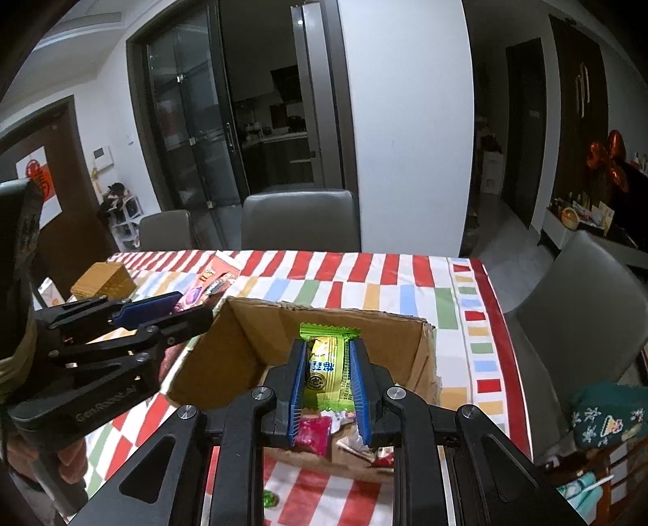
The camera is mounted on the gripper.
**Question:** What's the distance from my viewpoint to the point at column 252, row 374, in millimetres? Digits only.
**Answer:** 335

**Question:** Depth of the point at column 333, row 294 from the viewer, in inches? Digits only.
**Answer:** 19.3

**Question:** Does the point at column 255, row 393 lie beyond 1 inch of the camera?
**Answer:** yes

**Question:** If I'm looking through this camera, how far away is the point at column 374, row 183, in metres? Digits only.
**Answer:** 1.196

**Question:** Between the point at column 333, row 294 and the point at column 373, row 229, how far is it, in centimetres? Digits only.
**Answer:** 96.2

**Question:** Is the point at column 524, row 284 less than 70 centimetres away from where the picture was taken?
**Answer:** no

